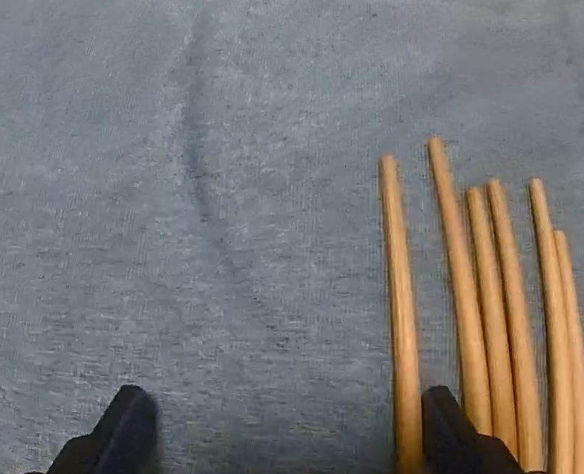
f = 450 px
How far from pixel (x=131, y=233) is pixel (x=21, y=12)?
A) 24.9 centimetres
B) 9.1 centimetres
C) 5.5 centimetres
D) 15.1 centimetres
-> D) 15.1 centimetres
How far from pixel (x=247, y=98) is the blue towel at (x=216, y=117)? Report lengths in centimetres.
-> 1.3 centimetres
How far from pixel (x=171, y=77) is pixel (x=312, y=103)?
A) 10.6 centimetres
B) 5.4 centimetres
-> B) 5.4 centimetres
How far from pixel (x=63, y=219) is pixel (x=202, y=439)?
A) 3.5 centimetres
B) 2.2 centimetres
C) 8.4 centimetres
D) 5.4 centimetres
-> C) 8.4 centimetres
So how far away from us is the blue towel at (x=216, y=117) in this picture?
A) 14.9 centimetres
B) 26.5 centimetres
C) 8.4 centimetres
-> A) 14.9 centimetres
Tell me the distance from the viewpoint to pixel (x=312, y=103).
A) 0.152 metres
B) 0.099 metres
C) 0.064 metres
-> A) 0.152 metres
